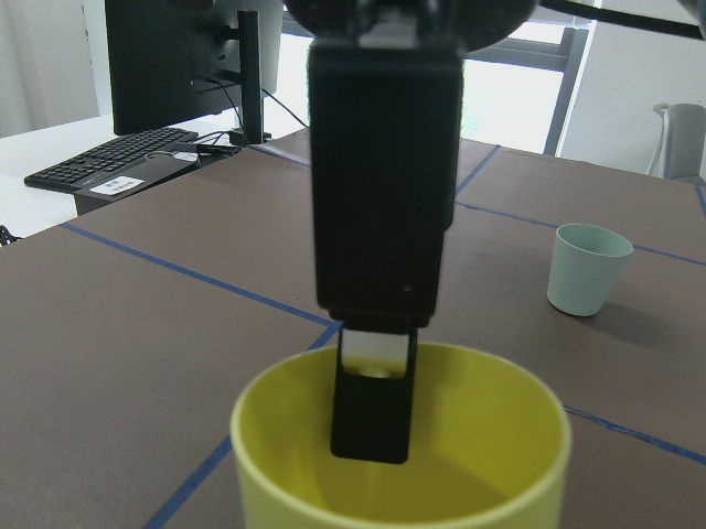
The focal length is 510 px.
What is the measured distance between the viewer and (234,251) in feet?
2.073

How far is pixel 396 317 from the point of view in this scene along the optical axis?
0.123 m

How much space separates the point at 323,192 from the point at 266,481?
6.0 centimetres

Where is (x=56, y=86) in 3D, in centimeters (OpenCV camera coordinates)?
(-116.7, -71.1, 201.0)

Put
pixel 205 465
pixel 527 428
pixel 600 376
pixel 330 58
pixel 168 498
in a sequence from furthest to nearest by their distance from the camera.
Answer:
pixel 600 376
pixel 205 465
pixel 168 498
pixel 527 428
pixel 330 58

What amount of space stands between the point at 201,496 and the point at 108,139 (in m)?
1.119

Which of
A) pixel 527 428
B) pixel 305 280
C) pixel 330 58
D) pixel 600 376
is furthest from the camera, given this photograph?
pixel 305 280

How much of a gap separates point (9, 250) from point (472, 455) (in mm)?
621

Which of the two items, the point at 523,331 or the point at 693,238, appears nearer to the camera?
the point at 523,331

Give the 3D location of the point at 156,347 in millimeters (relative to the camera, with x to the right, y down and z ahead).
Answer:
(-180, 74, 467)

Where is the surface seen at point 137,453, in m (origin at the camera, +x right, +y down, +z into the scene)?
(-0.155, 0.134, 0.366)

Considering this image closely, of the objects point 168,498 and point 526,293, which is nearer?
point 168,498

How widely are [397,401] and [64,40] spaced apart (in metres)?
2.267

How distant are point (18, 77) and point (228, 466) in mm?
2257

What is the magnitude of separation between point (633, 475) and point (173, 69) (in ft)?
2.943

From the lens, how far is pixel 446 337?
514 mm

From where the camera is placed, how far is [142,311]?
0.513 meters

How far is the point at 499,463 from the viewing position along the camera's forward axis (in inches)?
5.77

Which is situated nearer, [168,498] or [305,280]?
[168,498]

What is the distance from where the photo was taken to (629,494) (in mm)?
368

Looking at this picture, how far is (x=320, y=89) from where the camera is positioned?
9.6 cm

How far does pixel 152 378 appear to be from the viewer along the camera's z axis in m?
0.433

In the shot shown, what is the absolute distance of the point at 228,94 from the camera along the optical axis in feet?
3.485
